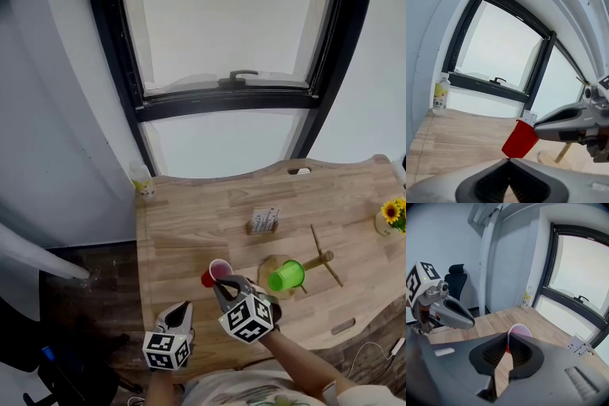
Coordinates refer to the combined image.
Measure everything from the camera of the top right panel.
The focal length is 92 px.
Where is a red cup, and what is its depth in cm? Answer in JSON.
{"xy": [520, 139], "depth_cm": 18.0}
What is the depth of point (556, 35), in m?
0.85
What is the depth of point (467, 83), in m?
0.71
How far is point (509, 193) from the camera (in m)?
0.17
